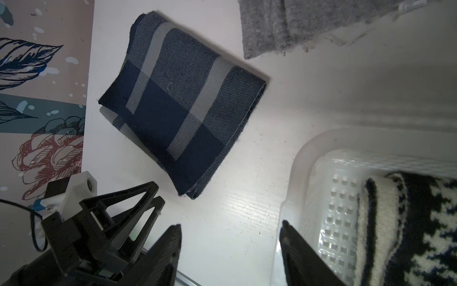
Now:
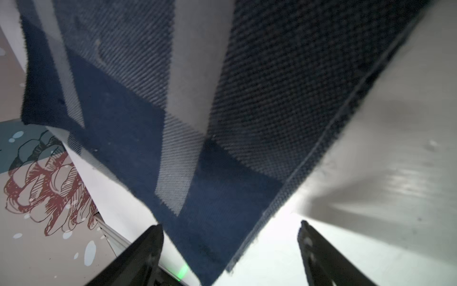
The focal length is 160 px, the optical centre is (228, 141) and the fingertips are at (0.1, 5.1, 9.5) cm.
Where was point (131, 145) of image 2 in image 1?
[162, 125]
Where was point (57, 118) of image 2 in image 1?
[116, 106]
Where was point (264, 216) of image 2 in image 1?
[216, 161]
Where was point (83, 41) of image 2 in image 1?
[163, 80]
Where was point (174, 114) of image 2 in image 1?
[192, 113]
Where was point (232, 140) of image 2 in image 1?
[211, 124]
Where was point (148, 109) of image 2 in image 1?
[181, 110]
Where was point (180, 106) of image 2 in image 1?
[195, 110]
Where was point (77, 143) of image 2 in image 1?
[122, 121]
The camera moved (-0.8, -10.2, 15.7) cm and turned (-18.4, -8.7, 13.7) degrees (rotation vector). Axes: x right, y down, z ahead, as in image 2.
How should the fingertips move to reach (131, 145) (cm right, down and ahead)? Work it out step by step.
Match in image 1: (162, 125)
Lens distortion: small
Without the rotation = (162, 125) rotated by (18.4, 8.7, -13.7) degrees = (177, 86)
Disparity in y = 86 − 145 = -59 px
Pixels from centre = 86 − 141 = -55 px
Depth = (focal length × move down − pixels from centre × move ahead) ÷ disparity = (160 × (-10.2) − (-55) × 15.7) ÷ (-59) = (-1632 − (-863.5)) ÷ (-59) = -768.5 ÷ (-59) = 13.0 cm
Right of the camera = (x − centre x) × depth ÷ focal length = (131 − 228) × 13.0 ÷ 160 = -7.9 cm
Down from the camera = (y − centre y) × depth ÷ focal length = (145 − 141) × 13.0 ÷ 160 = 0.3 cm
From the fingertips = (right, down, depth) − fingertips = (-7.9, 0.3, 13.0) − (0.1, 5.1, 9.5) = (-8.0, -4.8, 3.5) cm
Would closing now pinch that exact spot? no
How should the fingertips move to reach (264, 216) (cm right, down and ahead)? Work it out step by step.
Match in image 1: (216, 161)
Lens distortion: small
Without the rotation = (216, 161) rotated by (18.4, 8.7, -13.7) degrees = (239, 109)
Disparity in y = 109 − 216 = -107 px
Pixels from centre = 109 − 141 = -32 px
Depth = (focal length × move down − pixels from centre × move ahead) ÷ disparity = (160 × (-10.2) − (-32) × 15.7) ÷ (-107) = (-1632 − (-502.4)) ÷ (-107) = -1129.6 ÷ (-107) = 10.6 cm
Right of the camera ≈ 2.4 cm
Down from the camera ≈ 4.6 cm
From the fingertips = (right, down, depth) − fingertips = (2.4, 4.6, 10.6) − (0.1, 5.1, 9.5) = (2.3, -0.5, 1.1) cm
Would closing now pinch that exact spot? maybe
